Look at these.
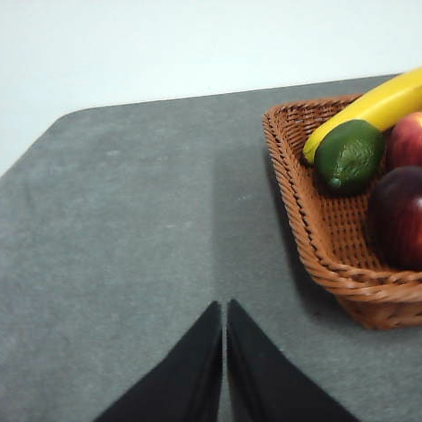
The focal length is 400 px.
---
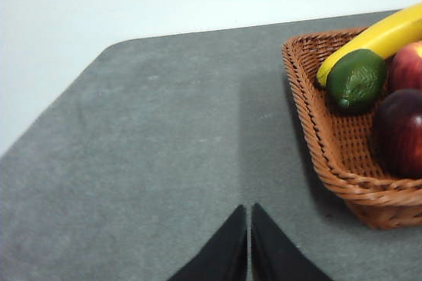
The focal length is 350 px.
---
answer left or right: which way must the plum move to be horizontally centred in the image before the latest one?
left
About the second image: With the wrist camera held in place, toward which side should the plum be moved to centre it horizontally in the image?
left
